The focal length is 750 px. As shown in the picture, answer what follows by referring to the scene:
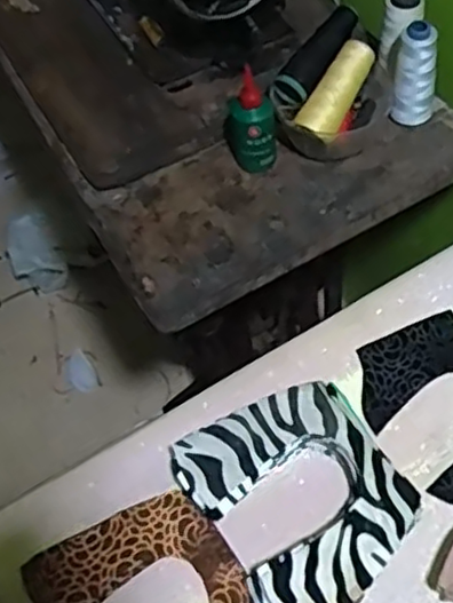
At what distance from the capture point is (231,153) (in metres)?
0.766

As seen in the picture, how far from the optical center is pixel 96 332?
1.528m

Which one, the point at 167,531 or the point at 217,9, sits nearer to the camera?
the point at 167,531

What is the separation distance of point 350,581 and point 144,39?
0.611 meters

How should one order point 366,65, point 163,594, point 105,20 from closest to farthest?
point 163,594, point 366,65, point 105,20

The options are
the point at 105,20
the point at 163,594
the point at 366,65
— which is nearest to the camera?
the point at 163,594

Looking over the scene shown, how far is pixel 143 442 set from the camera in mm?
605

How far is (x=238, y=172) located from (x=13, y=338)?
0.914 meters

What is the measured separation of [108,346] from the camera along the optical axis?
149.4 cm

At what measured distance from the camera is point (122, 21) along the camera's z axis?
870 mm

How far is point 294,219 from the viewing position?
2.343ft

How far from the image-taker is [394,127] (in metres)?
0.752

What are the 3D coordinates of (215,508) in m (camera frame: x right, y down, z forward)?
(-0.006, 0.142, 0.542)

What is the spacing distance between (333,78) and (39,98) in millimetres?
315

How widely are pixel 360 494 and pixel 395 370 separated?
0.390 feet

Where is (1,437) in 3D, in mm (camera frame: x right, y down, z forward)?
(-392, 234, 1405)

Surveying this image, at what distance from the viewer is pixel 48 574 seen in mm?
553

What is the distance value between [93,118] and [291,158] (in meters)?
0.210

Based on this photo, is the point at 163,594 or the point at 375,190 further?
the point at 375,190

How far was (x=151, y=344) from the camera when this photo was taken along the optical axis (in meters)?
1.463

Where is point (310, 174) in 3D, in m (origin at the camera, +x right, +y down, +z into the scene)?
(0.085, -0.129, 0.742)

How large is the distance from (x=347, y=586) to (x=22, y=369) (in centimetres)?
108.8
